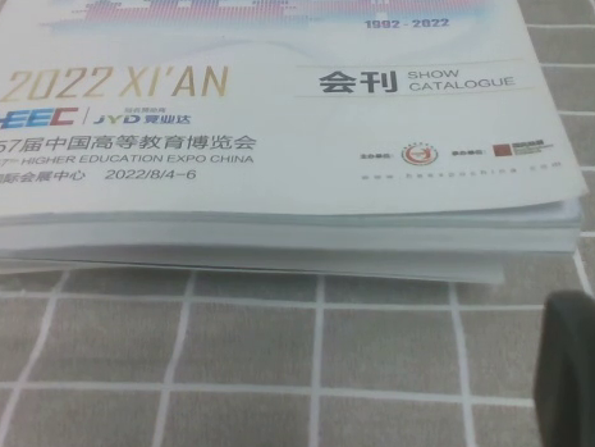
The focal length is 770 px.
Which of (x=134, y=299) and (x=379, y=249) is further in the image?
(x=134, y=299)

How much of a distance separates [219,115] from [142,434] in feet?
0.351

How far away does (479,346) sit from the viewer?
0.264 meters

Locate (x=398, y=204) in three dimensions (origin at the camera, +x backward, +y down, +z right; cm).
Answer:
(-23.3, -0.6, 3.1)

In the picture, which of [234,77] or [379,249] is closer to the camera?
[379,249]

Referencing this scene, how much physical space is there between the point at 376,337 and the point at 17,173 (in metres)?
0.130

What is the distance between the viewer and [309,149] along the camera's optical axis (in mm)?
251

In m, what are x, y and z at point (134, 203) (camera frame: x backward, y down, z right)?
(-0.236, -0.006, -0.049)

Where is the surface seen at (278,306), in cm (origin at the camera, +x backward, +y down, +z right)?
(-27.9, 3.0, -0.7)

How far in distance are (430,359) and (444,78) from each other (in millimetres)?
99

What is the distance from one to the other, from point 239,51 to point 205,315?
0.329 feet

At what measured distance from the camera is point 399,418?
245 millimetres

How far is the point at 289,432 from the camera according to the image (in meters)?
0.243

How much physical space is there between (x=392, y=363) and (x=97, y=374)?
9.8cm

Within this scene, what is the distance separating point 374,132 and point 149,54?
9.6 cm

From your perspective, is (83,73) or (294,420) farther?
(83,73)

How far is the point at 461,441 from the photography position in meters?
0.239

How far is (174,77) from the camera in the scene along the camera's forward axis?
28.1 cm

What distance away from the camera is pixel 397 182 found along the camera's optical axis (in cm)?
23.9

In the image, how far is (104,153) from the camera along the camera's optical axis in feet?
0.828

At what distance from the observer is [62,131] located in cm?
26.1
